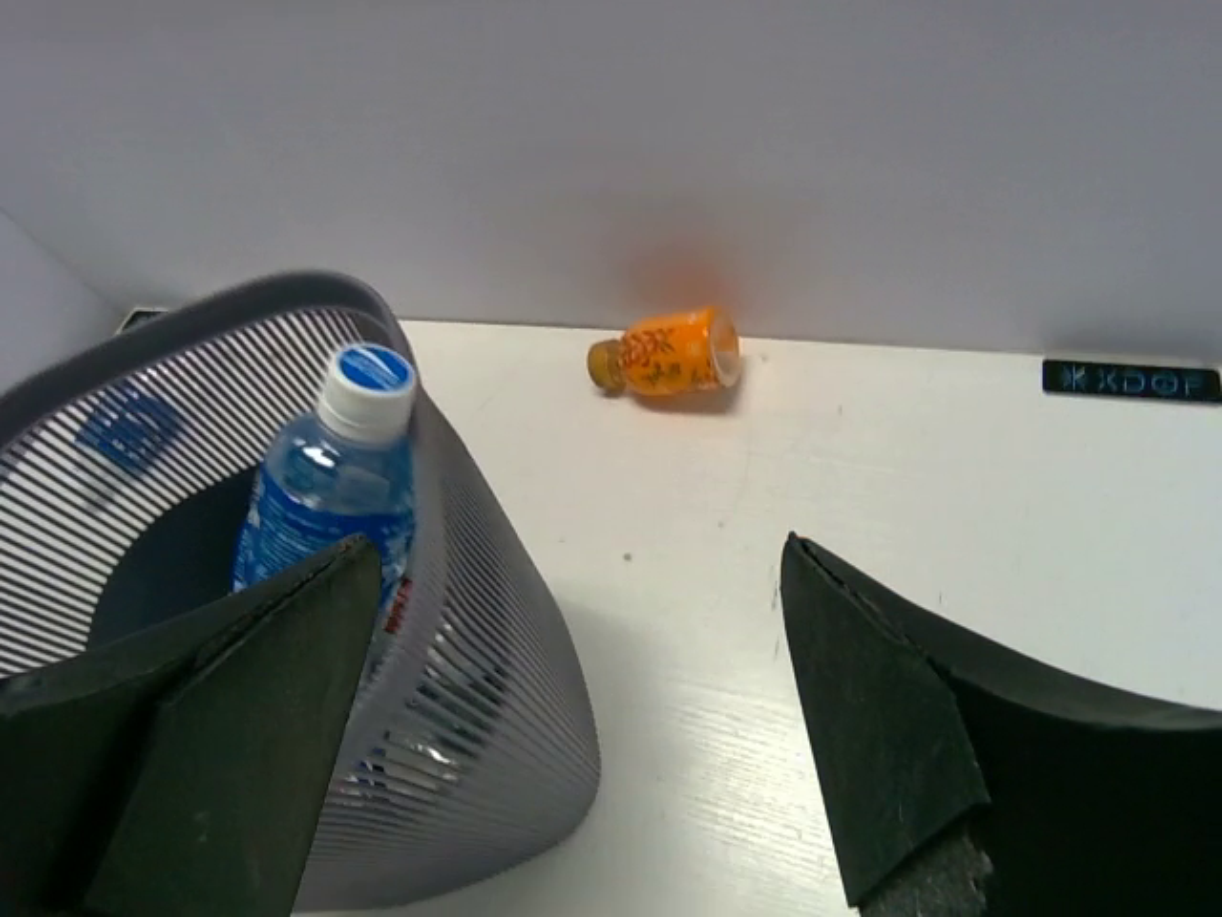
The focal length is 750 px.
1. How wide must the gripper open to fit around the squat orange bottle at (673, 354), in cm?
6.1 centimeters
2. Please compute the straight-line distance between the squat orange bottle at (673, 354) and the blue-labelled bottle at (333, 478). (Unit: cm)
34.9 centimeters
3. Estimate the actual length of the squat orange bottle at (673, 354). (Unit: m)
0.124 meters
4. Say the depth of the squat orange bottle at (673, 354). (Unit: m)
0.570 meters
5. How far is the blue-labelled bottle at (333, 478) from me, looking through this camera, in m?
0.267 meters
